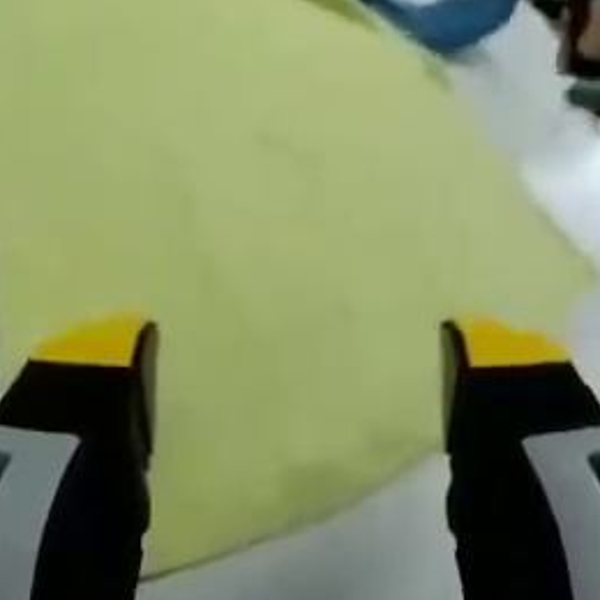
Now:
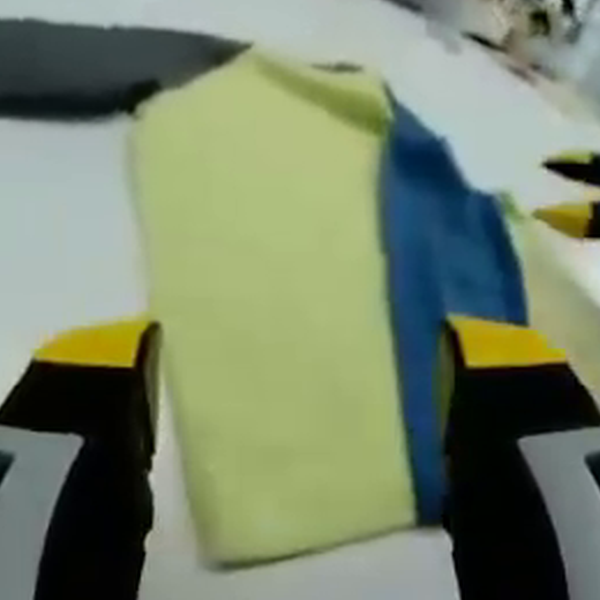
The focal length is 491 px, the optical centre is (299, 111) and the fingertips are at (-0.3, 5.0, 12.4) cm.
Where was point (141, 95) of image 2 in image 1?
out of view
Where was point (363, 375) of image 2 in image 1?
[270, 287]
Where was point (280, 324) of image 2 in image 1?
[157, 217]
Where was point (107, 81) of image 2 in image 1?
out of view
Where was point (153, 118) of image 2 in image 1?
out of view
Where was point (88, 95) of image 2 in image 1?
out of view
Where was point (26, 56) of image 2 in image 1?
out of view
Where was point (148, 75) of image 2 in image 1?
out of view
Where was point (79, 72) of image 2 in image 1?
out of view
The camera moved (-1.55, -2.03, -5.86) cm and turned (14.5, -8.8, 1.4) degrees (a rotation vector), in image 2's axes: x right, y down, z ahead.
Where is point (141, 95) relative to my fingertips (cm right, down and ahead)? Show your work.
In image 1: out of view, so can't triangulate
Estimated depth ~ 31.0 cm
Right of the camera ~ -10.3 cm
Down from the camera ~ -1.0 cm
Offset = (right, down, depth) - fingertips = (-10.3, -1.0, 31.0) - (-0.3, 5.0, 12.4) = (-10.0, -6.0, 18.6) cm
Between the fingers? no
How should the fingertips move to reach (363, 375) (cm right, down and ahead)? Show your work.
In image 1: (270, 287)
Lens distortion: too large to triangulate
Estimated depth ~ 20.1 cm
Right of the camera ~ 2.9 cm
Down from the camera ~ 12.1 cm
Offset = (right, down, depth) - fingertips = (2.9, 12.1, 20.1) - (-0.3, 5.0, 12.4) = (3.2, 7.1, 7.7) cm
Between the fingers? no
